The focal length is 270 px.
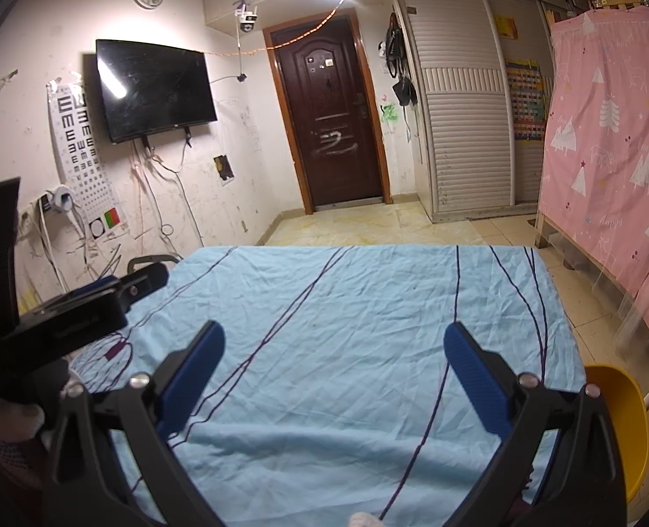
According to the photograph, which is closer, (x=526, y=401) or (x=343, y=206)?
(x=526, y=401)

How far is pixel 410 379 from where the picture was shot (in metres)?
0.183

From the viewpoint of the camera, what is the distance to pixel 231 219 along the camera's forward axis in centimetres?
188.9

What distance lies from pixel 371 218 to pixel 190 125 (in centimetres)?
169.1

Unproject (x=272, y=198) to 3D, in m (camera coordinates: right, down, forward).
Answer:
(-0.540, -0.671, 2.702)

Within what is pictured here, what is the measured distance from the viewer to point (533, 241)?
4.849 ft

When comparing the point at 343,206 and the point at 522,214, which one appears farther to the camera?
the point at 343,206

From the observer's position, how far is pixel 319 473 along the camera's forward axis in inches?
5.18

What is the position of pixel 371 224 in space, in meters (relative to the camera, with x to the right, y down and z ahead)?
(0.404, -0.338, 2.281)

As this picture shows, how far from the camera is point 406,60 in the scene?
4.794 ft

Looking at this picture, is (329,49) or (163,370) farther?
(329,49)

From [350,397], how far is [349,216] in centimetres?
242.3

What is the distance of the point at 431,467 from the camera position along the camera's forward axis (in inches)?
4.52

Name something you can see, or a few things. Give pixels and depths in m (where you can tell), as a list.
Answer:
- cloth [350,308]: 0.273 m
- yellow plastic tub [620,421]

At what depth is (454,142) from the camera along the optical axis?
5.499ft

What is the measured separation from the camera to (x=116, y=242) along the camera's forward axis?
0.894 m

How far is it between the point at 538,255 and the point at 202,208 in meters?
1.691

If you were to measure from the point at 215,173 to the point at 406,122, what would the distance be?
66.58 inches
